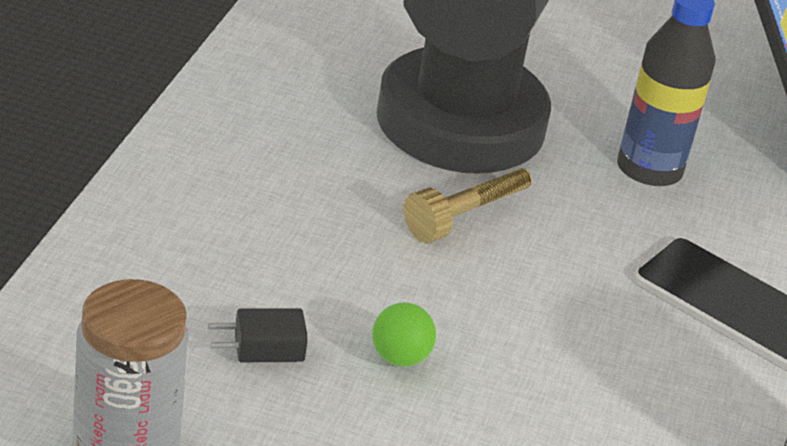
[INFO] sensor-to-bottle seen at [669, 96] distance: 1.4 m
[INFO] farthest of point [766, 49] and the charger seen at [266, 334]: point [766, 49]
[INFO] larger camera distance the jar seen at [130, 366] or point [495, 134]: point [495, 134]
